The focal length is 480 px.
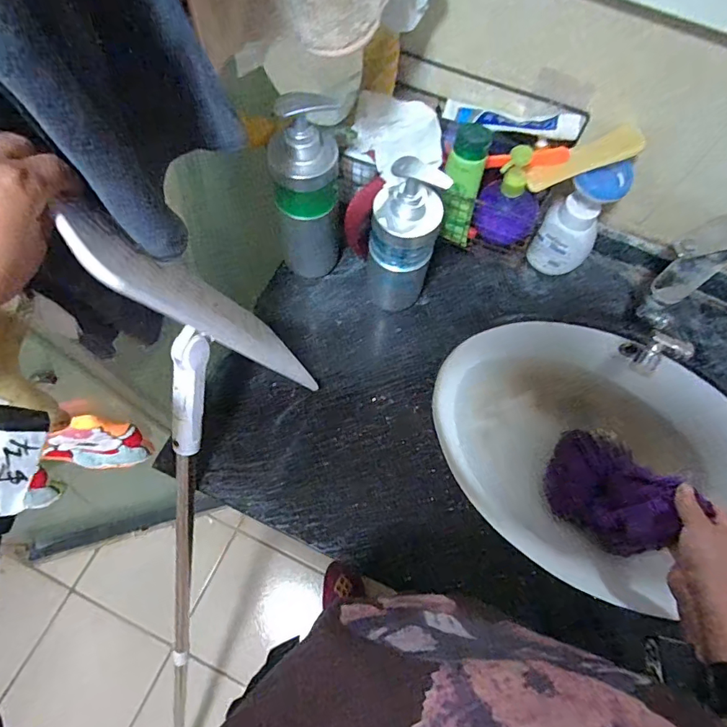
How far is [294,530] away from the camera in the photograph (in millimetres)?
549

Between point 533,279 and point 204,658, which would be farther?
point 204,658

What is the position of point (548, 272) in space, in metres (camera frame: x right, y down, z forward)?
(0.262, -0.129, 0.673)

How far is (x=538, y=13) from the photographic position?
49.6cm

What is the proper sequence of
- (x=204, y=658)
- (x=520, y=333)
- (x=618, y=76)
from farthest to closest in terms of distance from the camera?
(x=204, y=658) > (x=520, y=333) > (x=618, y=76)

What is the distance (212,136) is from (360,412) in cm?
35.9

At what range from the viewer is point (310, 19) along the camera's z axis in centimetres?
36.4

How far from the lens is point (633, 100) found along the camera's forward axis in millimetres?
518

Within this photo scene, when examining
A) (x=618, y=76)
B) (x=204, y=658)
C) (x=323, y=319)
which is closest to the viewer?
(x=618, y=76)

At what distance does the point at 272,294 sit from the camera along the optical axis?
0.66 meters

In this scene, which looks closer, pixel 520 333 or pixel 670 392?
pixel 670 392

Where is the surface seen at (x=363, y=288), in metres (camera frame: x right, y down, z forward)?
(0.000, -0.105, 0.664)

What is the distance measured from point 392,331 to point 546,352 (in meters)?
0.35

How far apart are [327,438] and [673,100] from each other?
1.751ft

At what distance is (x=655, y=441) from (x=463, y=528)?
413mm

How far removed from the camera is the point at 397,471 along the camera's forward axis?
22.83 inches

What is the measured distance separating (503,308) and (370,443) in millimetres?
275

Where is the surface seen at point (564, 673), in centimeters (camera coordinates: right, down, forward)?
(10.6, 16.3, 25.1)

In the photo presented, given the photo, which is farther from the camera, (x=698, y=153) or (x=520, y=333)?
(x=520, y=333)

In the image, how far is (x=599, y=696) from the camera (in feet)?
0.79

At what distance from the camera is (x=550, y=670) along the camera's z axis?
0.826ft

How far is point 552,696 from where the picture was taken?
0.24 meters

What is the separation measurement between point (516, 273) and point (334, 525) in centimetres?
42.3
